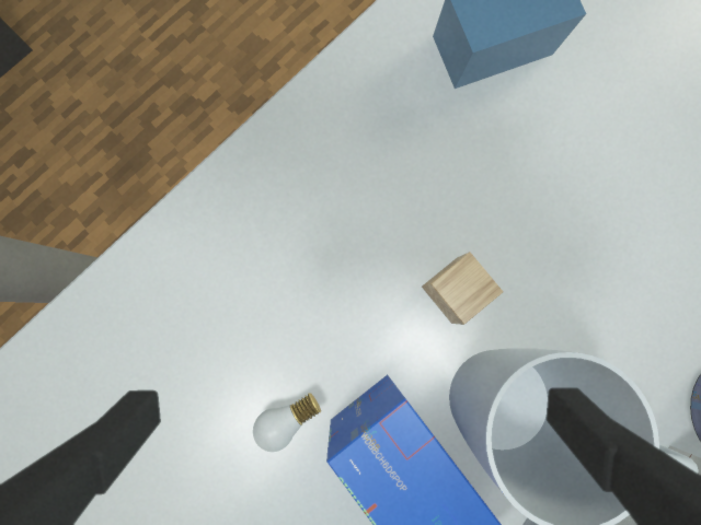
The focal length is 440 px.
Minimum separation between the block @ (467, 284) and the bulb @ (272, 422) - 9.6cm
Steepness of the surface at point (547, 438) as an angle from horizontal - 84°
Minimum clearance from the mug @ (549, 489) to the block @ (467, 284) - 2.1cm
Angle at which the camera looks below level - 83°
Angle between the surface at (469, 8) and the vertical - 90°
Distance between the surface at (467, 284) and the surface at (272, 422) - 13.8cm
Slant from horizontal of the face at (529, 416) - 0°
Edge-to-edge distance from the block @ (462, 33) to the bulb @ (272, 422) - 22.3cm
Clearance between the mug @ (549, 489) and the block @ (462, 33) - 17.3cm
